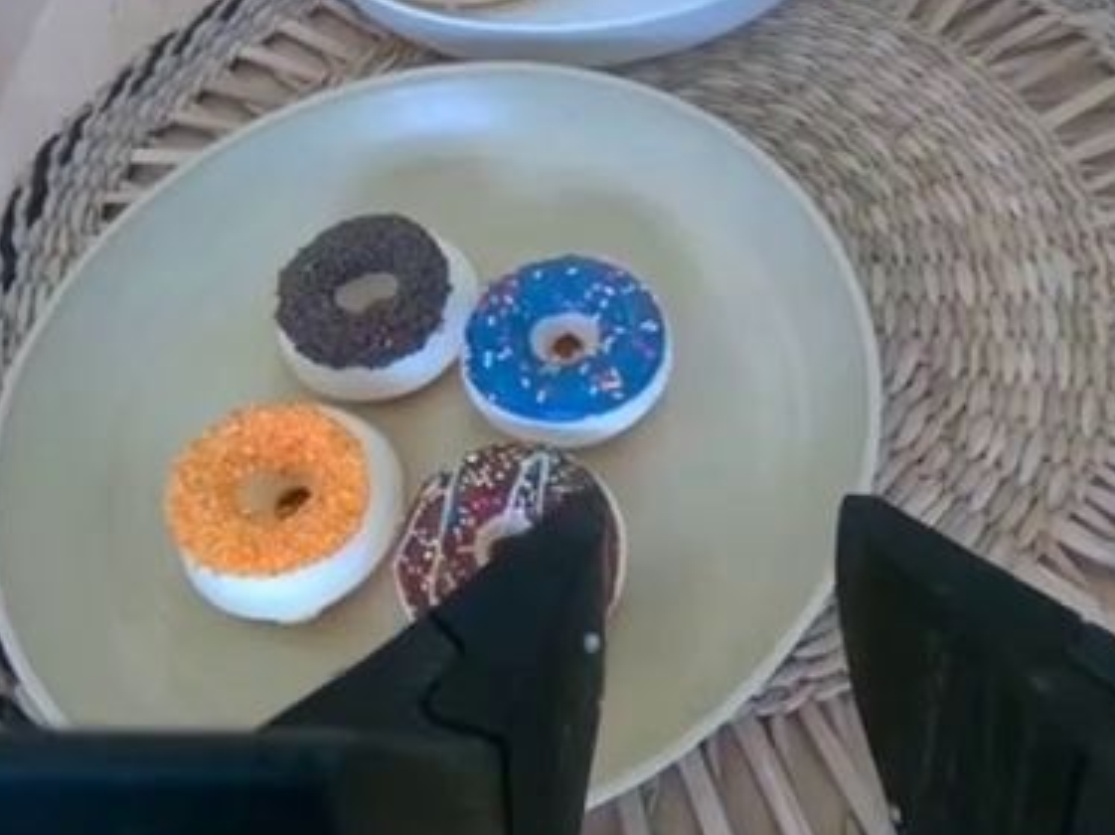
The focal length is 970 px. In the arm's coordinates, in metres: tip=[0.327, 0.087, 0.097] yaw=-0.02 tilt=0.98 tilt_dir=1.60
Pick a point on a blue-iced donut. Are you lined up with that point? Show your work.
Blue-iced donut: at (567, 344)
Where the gripper would land if lowered straight down: (728, 792)
Gap right in the image ≈ -0.032 m
Gap up in the image ≈ 0.092 m
Image right, in the arm's axes = (cos(yaw), sin(yaw)) = (cos(-0.02), sin(-0.02)) = (1.000, -0.020)
Image up, in the arm's axes = (-sin(yaw), cos(yaw)) = (0.020, 1.000)
Move = gap right × image right + gap up × image up = -0.032 × (1.000, -0.020) + 0.092 × (0.020, 1.000) = (-0.030, 0.093) m
Goal = tip + move = (0.327, 0.087) + (-0.030, 0.093) = (0.297, 0.180) m
Length of the move = √((-0.030)² + 0.093²) = 0.098 m
Lined up (within 0.02 m)? 0.098 ≥ 0.02, so no
